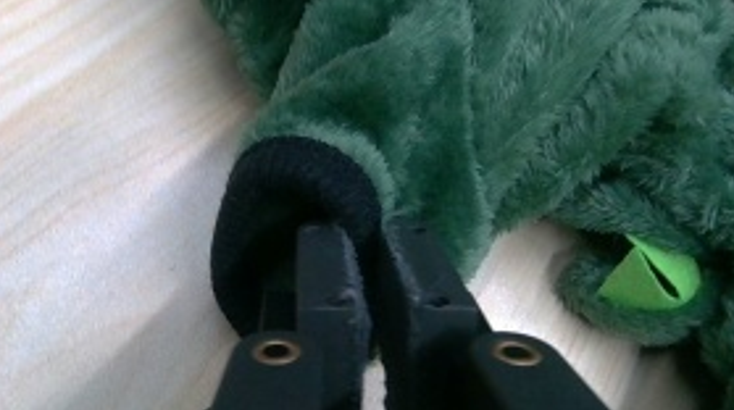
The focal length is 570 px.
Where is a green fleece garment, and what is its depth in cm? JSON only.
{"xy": [540, 80], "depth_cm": 12.3}
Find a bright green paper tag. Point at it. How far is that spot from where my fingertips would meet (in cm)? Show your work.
Where the fingertips would meet: at (359, 264), depth: about 11.4 cm
Bright green paper tag: at (653, 285), depth: about 12.9 cm
Forward = object depth - fingertip depth = 12.9 - 11.4 = 1.5 cm
Right of the fingertips: about 6.8 cm
Down from the fingertips: about 0.6 cm
Total distance = sqrt(forward^2 + right^2 + down^2) = sqrt(1.5^2 + 6.8^2 + 0.6^2) = 7.0 cm
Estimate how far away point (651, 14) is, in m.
0.118
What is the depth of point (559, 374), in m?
0.066
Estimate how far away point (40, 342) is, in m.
0.110
